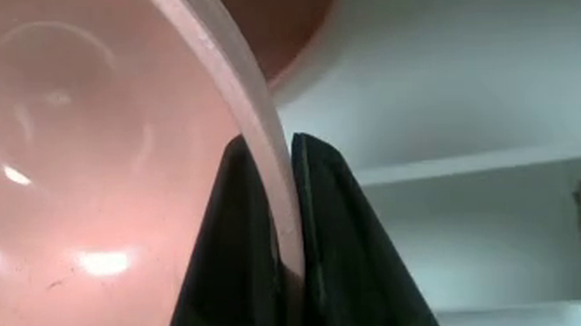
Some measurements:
**Question:** Looking at this photo, what's the depth of pixel (x=225, y=255)?
[A] 2 cm
[B] 4 cm
[C] 9 cm
**Answer:** C

**Question:** Looking at this photo, what's the depth of pixel (x=208, y=107)?
[A] 9 cm
[B] 12 cm
**Answer:** B

**Question:** Looking at this photo, what's the depth of pixel (x=351, y=6)?
[A] 62 cm
[B] 32 cm
**Answer:** B

**Question:** Looking at this photo, what's the depth of pixel (x=39, y=53)?
[A] 21 cm
[B] 14 cm
[C] 32 cm
[D] 9 cm
**Answer:** B

**Question:** Looking at this photo, what's the depth of pixel (x=447, y=260)?
[A] 145 cm
[B] 53 cm
[C] 87 cm
[D] 32 cm
**Answer:** B

**Question:** Looking at this photo, what's the depth of pixel (x=241, y=4)?
[A] 19 cm
[B] 35 cm
**Answer:** B

